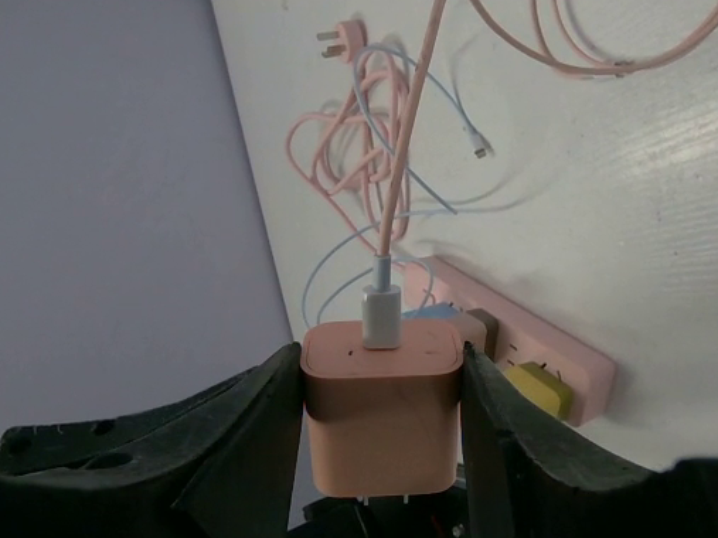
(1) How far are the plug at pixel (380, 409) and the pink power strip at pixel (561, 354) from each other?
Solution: Roughly 9.2 inches.
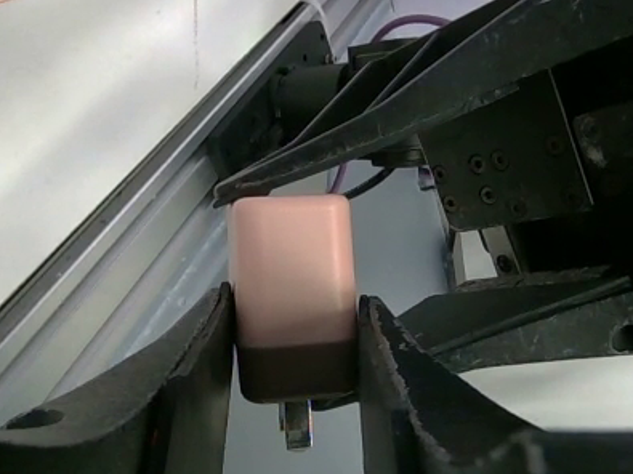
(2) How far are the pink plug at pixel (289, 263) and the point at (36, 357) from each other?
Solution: Roughly 9.0 inches.
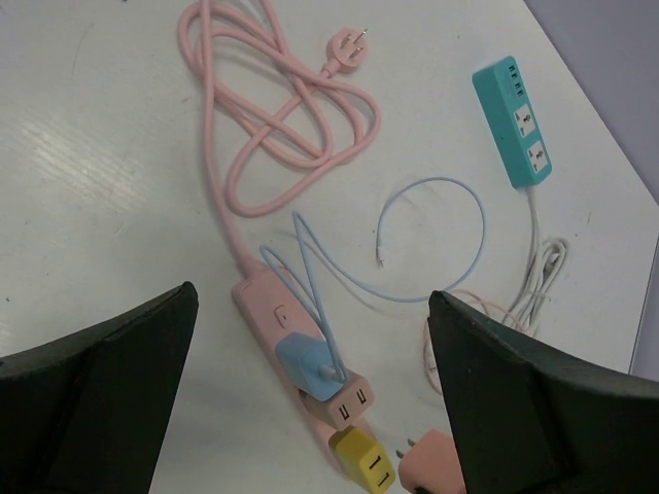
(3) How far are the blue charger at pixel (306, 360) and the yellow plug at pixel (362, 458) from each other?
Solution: Roughly 3.7 inches.
